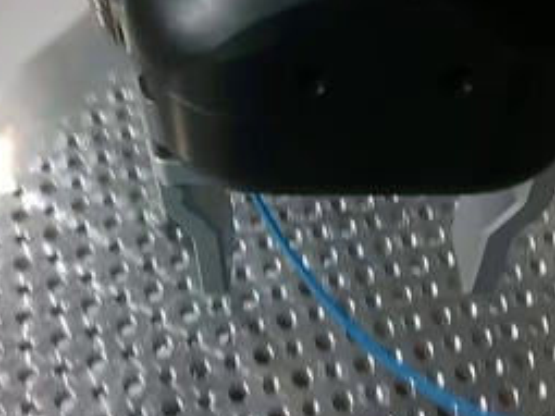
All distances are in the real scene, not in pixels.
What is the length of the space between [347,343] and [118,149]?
6.33 inches

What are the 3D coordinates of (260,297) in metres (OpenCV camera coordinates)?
(-0.008, 0.042, 0.307)

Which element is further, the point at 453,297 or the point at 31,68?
the point at 31,68

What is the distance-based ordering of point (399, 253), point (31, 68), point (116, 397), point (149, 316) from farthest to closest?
point (31, 68) → point (399, 253) → point (149, 316) → point (116, 397)

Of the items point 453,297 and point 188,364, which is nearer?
point 188,364

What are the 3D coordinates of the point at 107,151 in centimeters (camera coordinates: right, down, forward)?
(-9.0, -3.0, 35.6)

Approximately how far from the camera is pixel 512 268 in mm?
320

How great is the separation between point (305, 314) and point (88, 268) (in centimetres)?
10.5

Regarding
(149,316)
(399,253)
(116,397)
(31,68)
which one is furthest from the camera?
(31,68)

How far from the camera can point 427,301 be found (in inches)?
12.06

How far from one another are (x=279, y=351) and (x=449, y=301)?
0.084 metres

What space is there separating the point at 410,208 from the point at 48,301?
181mm

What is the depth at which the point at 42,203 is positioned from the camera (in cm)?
33.5

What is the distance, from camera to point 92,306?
305mm

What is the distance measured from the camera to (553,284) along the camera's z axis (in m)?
0.315

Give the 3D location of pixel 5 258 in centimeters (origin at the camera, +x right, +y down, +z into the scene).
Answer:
(-12.8, 2.4, 31.5)

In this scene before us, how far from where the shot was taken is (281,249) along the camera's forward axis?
1.047 feet

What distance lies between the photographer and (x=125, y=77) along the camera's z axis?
38.8cm

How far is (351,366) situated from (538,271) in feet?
0.358

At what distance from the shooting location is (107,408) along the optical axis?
0.902 feet

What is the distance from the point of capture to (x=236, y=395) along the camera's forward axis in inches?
11.18

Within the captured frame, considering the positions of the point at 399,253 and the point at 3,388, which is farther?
the point at 399,253
